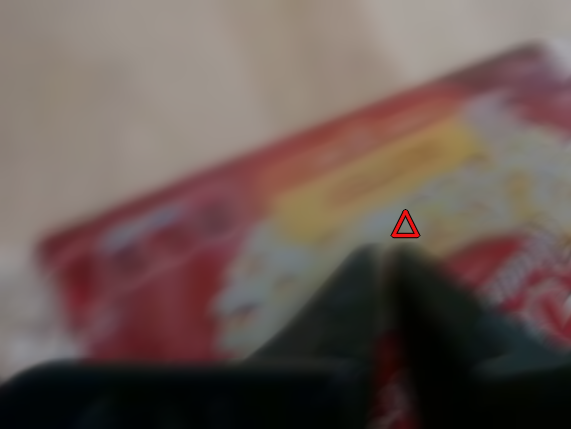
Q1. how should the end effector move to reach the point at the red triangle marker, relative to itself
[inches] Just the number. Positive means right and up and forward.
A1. [0.3, 0.3, 0.3]

